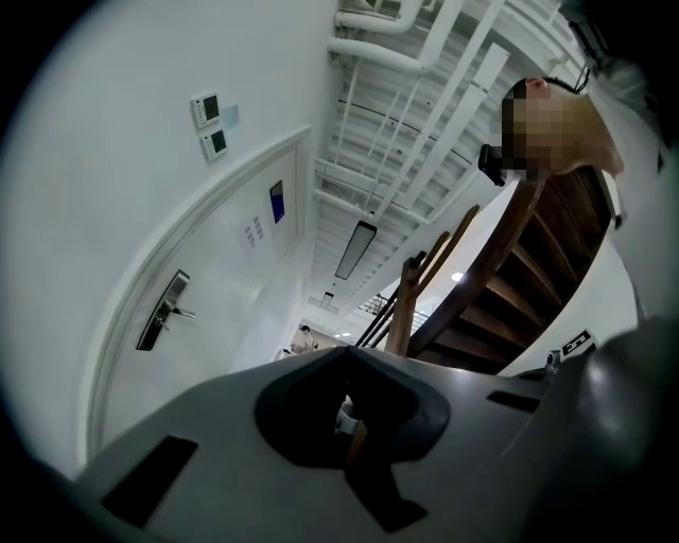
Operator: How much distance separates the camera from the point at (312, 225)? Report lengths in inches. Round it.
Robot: 76 inches
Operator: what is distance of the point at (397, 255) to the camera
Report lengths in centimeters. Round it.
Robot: 198 centimeters
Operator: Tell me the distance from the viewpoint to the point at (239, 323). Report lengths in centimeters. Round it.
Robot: 104 centimeters
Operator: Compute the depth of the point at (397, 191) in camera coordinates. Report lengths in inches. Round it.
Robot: 45 inches
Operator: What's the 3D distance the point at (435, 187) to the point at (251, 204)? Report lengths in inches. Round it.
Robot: 55 inches
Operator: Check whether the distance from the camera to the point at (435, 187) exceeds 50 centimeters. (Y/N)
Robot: Y
